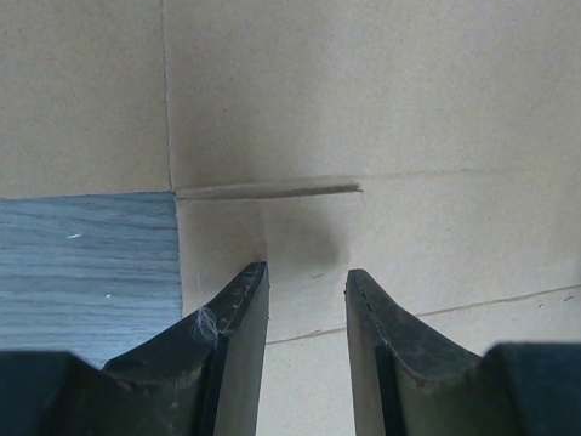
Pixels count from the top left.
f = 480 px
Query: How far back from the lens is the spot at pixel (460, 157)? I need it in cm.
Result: Depth: 16.0 centimetres.
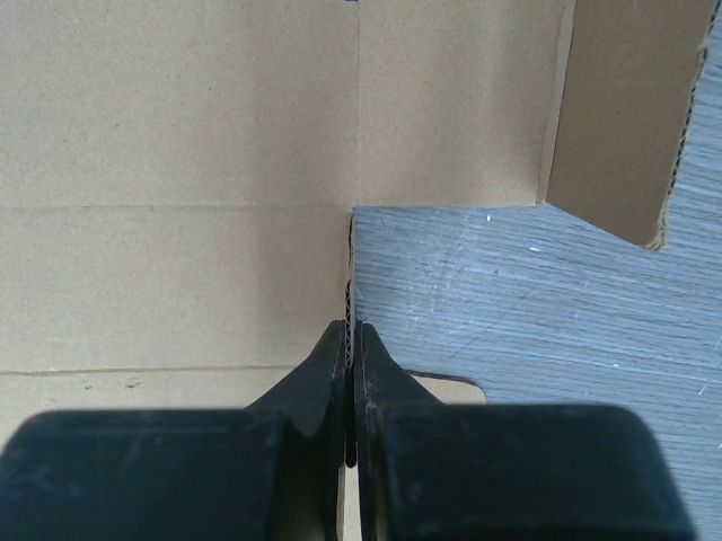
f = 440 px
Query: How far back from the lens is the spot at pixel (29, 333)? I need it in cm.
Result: Depth: 15.7 centimetres.
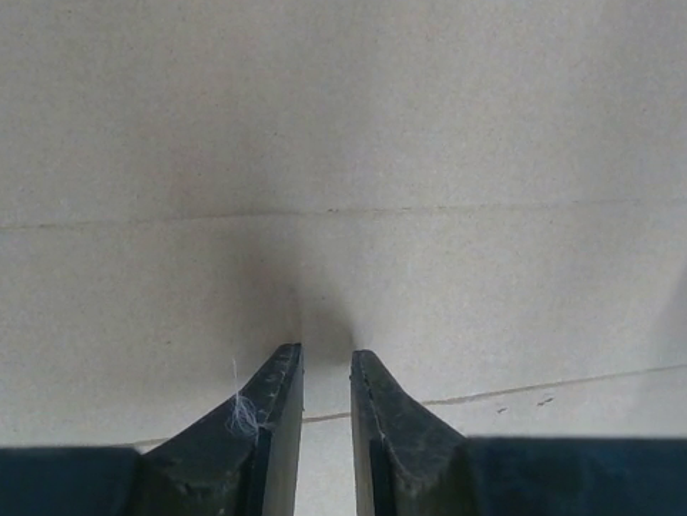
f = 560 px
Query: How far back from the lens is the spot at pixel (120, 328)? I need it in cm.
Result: Depth: 13.3 centimetres.
